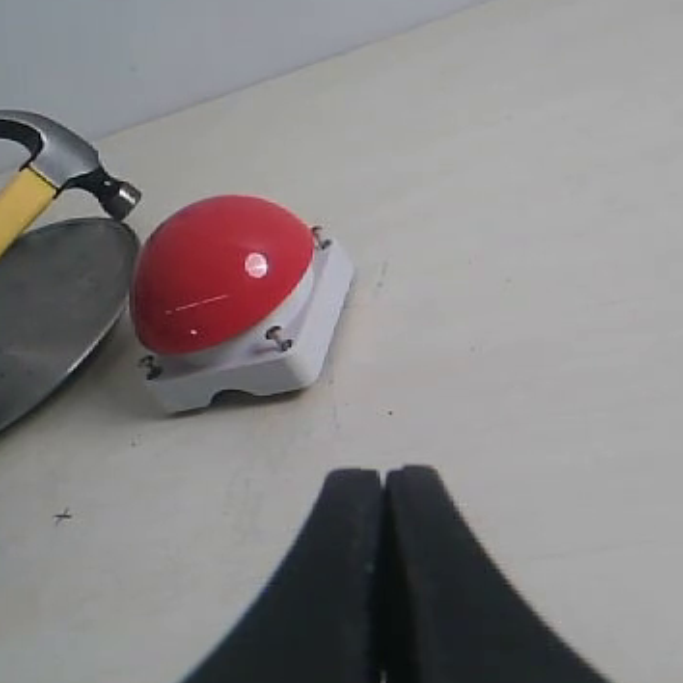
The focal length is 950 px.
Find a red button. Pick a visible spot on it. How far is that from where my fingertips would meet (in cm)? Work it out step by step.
Where the fingertips would meet: pixel (386, 541), depth ~ 12.0 cm
Red button: pixel (228, 257), depth ~ 41.1 cm
Forward = object depth - fingertip depth = 41.1 - 12.0 = 29.1 cm
Right of the fingertips ~ -6.4 cm
Down from the fingertips ~ -4.1 cm
Distance = sqrt(forward**2 + right**2 + down**2) = sqrt(29.1**2 + (-6.4)**2 + (-4.1)**2) = 30.1 cm
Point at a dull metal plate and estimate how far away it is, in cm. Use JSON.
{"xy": [35, 319], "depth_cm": 59.1}
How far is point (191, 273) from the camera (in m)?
0.413
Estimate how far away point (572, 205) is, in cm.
44.5
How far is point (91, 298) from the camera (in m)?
0.574
